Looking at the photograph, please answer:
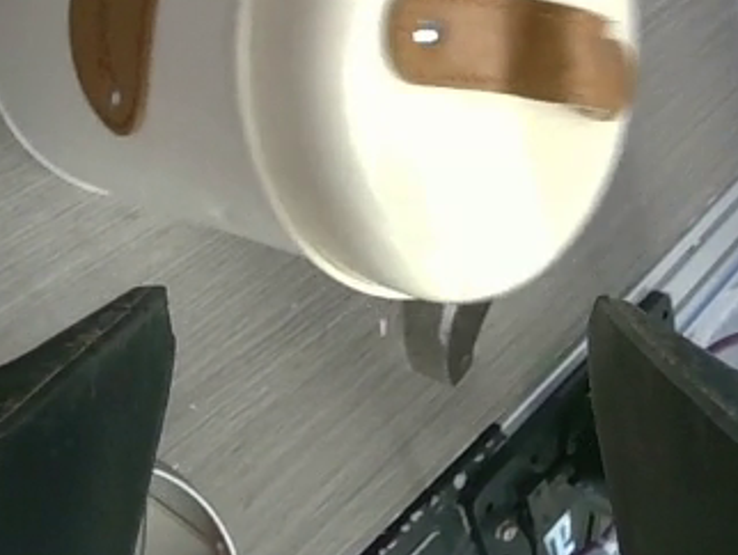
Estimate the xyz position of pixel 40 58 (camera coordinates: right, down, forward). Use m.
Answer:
(-0.086, -0.057, 0.233)

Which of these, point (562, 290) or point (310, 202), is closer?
point (310, 202)

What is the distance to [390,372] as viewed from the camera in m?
0.41

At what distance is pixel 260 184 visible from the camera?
6.79 inches

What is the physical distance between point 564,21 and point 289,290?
21.1cm

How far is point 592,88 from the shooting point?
17.9 cm

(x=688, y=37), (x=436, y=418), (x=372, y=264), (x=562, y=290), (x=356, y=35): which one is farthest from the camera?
(x=688, y=37)

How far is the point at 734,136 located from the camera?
23.53 inches

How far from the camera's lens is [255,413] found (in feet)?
1.20

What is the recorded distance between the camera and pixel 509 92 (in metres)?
0.17

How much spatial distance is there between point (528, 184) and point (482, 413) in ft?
0.96

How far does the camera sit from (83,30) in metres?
0.21

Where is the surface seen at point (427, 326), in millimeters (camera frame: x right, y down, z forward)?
(26, 22, 404)

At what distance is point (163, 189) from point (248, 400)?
16.7 cm

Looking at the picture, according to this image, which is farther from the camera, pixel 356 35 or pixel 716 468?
pixel 356 35

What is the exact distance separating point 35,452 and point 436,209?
0.10m

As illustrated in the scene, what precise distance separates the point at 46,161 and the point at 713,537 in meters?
0.24

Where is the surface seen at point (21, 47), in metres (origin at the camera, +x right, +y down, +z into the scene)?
(-0.094, -0.062, 0.241)

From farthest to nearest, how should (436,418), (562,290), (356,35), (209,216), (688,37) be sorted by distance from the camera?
(688,37) → (562,290) → (436,418) → (209,216) → (356,35)

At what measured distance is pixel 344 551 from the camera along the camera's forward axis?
0.42 m

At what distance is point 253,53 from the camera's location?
6.56 inches

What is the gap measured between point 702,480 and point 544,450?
41.5 cm
